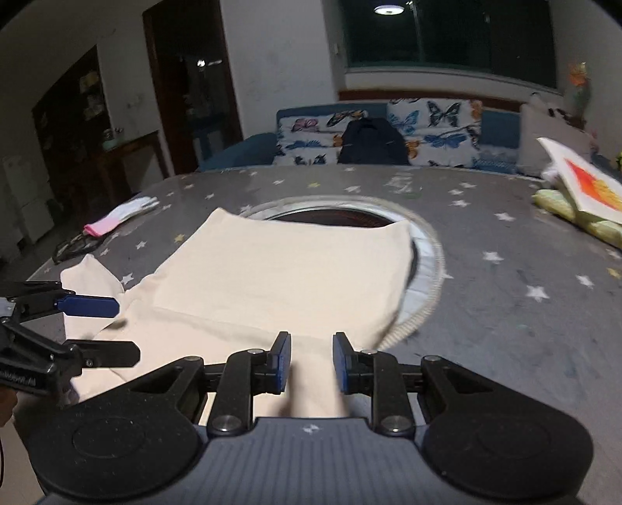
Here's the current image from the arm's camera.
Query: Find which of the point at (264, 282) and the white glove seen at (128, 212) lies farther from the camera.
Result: The white glove seen at (128, 212)
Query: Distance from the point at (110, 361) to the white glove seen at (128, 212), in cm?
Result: 48.1 centimeters
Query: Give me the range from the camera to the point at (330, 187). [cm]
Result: 48.0 centimeters
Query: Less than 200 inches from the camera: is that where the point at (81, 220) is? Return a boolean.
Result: True
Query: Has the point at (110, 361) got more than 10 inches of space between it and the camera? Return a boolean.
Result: False
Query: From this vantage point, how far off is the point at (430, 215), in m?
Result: 0.360 meters
